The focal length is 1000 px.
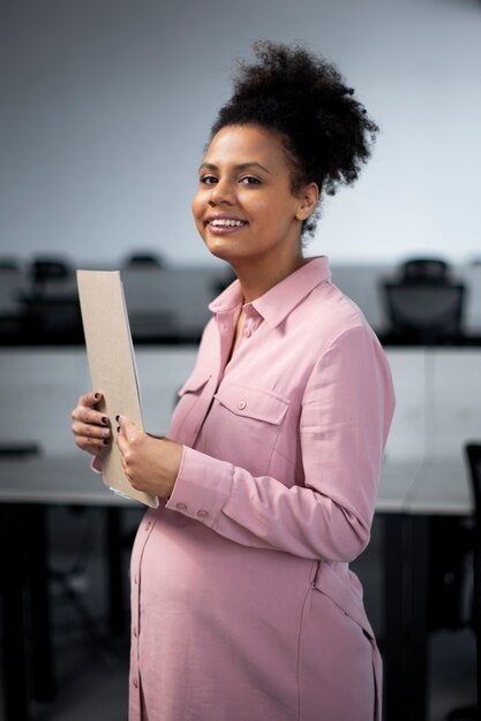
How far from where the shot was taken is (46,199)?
39.7ft

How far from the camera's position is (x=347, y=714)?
1271 millimetres

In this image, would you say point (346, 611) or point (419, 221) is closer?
point (346, 611)

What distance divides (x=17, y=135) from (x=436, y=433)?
9.81m

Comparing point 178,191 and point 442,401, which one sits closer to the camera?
point 442,401

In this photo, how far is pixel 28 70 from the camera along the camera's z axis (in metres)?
12.1

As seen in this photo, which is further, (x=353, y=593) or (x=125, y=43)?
(x=125, y=43)

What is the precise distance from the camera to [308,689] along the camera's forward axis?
49.4 inches

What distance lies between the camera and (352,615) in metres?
1.28

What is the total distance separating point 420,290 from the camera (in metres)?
6.63

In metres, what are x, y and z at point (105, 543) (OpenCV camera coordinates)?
(-0.55, 0.74, 4.07)

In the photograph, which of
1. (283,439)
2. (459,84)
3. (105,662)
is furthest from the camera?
(459,84)

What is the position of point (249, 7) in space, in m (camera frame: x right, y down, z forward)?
(0.11, -4.09, 11.60)

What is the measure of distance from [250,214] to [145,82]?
1116 centimetres

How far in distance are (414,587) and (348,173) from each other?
5.05 feet

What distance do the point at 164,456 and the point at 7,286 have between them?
28.1ft

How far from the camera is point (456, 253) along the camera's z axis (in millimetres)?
11500

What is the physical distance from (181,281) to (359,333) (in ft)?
27.3

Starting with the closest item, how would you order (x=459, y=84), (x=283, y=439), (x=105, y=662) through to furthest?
(x=283, y=439) < (x=105, y=662) < (x=459, y=84)

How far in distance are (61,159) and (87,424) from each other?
11171 mm

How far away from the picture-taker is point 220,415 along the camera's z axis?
4.24 feet

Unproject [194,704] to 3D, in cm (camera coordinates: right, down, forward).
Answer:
(-6, 44, 127)

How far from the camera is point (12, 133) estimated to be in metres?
12.2
